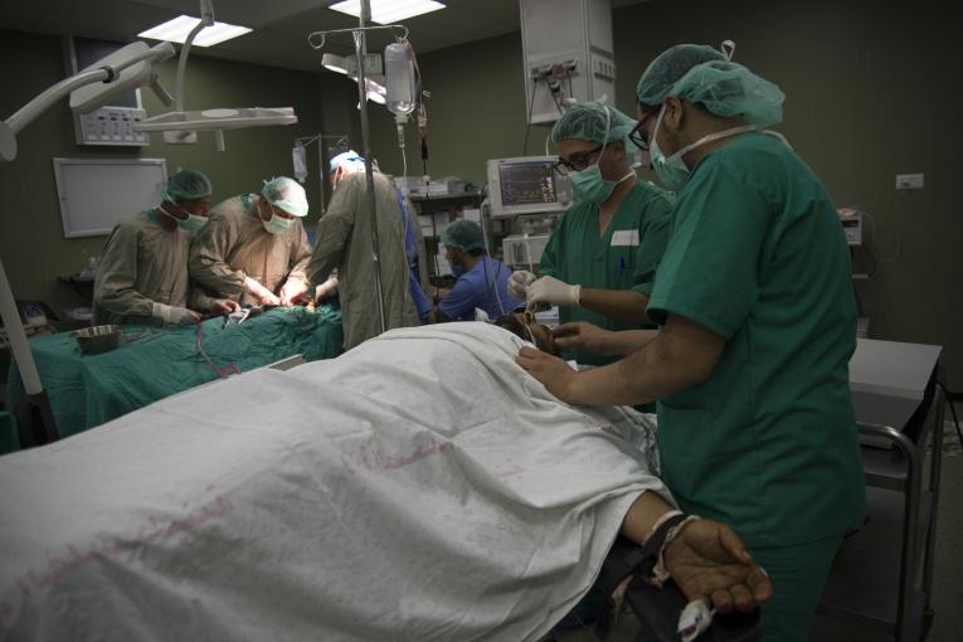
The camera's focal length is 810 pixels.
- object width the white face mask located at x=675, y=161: 0.5 ft
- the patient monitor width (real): 1.2 ft
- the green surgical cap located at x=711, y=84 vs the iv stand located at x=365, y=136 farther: the iv stand
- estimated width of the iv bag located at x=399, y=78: 0.3 ft
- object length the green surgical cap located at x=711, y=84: 0.9 ft
